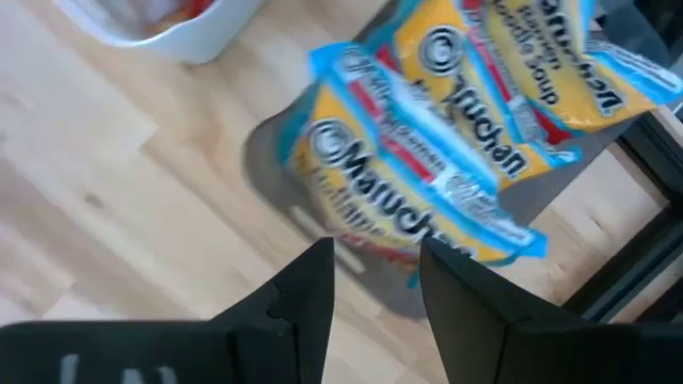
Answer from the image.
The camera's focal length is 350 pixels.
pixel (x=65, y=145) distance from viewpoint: 24.7 centimeters.
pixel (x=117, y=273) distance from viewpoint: 25.9 centimeters.
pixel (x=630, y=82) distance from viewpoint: 16.1 centimeters.
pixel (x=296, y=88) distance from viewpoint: 24.8 centimeters.
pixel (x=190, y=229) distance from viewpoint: 25.7 centimeters.
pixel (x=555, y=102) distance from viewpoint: 18.2 centimeters.
